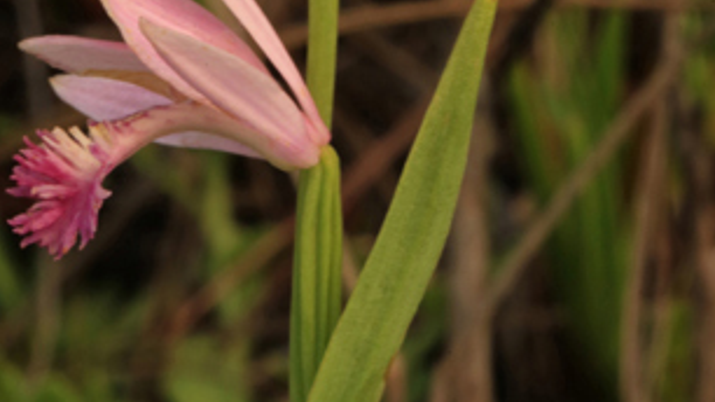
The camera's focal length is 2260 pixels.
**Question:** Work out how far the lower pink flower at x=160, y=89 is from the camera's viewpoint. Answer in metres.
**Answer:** 0.197 m

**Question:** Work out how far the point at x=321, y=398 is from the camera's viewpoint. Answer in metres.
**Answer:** 0.193 m

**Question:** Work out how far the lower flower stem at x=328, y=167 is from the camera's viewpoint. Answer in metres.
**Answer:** 0.193 m

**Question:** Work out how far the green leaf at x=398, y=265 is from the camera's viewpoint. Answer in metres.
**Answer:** 0.190 m

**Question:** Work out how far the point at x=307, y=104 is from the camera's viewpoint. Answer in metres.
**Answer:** 0.189 m

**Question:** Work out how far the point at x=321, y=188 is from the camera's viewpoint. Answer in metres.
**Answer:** 0.193 m

